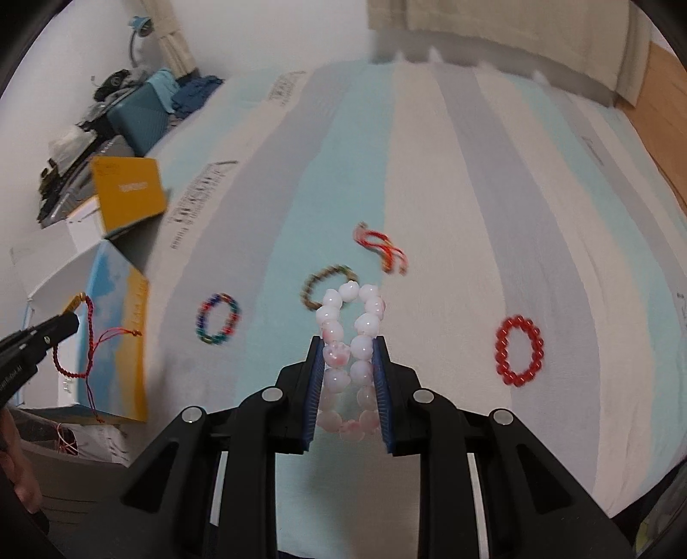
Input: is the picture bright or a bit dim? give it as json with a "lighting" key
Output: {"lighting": "a bit dim"}
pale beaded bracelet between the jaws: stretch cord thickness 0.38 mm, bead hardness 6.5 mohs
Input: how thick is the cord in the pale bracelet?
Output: the cord is 0.38 mm thick.
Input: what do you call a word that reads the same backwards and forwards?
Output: a palindrome
Input: So how far is pixel (387, 311) from the spot near (343, 357) (inches)?
Output: 7.0 in.
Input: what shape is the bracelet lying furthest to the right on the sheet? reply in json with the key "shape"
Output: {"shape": "oval ring"}
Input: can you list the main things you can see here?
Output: bracelets, a gripper, a box, a striped sheet, a curtain
